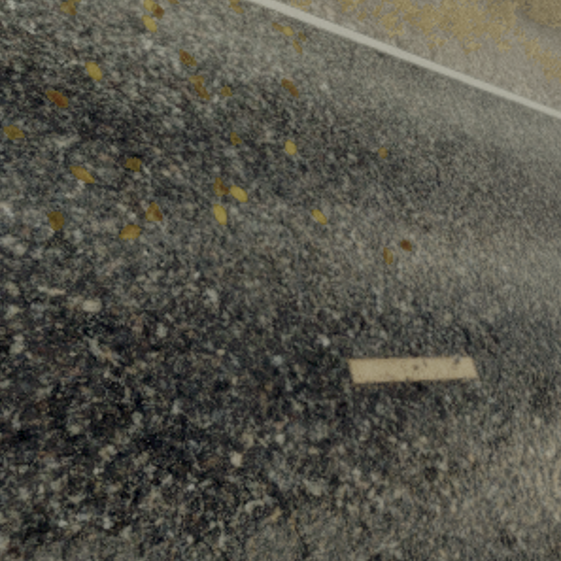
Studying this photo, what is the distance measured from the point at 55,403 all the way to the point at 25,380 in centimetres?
20

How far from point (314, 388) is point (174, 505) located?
135cm

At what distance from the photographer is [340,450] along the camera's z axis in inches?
164

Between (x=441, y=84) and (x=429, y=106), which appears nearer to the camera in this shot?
(x=429, y=106)

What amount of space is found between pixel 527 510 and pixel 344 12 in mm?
5309

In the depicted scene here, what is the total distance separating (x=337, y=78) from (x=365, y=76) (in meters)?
0.50

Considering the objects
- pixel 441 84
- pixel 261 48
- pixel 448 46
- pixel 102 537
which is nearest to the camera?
pixel 102 537

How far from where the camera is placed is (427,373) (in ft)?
16.7

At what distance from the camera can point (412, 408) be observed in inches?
189

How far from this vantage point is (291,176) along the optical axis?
16.2ft

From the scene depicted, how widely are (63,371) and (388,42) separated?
5.85 meters

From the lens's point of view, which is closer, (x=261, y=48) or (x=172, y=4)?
(x=172, y=4)

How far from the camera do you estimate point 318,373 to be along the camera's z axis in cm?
430

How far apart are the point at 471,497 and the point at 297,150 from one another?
3.02 m

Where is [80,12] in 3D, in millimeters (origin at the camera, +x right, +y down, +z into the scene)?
(-1457, -1937, 4182)

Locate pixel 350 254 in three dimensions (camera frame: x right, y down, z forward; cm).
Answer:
(52, -21, 504)

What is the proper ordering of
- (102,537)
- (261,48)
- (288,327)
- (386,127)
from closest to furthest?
1. (102,537)
2. (288,327)
3. (261,48)
4. (386,127)

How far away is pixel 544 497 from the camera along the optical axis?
5.49 m

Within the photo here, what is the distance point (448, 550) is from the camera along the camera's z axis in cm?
451

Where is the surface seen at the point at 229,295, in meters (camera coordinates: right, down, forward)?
(-0.37, 0.10, 4.04)

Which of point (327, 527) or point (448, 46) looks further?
point (448, 46)

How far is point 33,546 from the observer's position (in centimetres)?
267

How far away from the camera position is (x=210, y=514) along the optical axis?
11.0 feet
